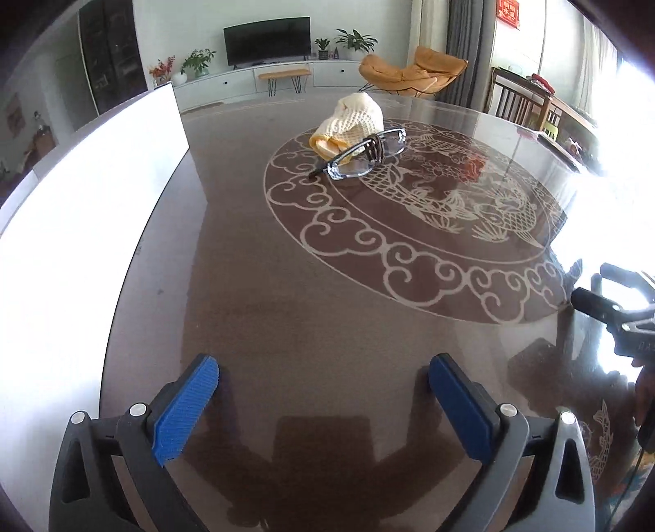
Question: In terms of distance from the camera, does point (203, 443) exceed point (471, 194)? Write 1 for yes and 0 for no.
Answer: 0

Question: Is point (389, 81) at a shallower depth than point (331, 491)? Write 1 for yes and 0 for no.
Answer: 0

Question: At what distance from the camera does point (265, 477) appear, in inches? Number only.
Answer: 3.3

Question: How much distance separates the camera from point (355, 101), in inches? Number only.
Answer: 7.8

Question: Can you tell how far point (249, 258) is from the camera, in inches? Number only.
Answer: 6.0

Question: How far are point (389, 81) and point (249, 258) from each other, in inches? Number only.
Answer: 76.6

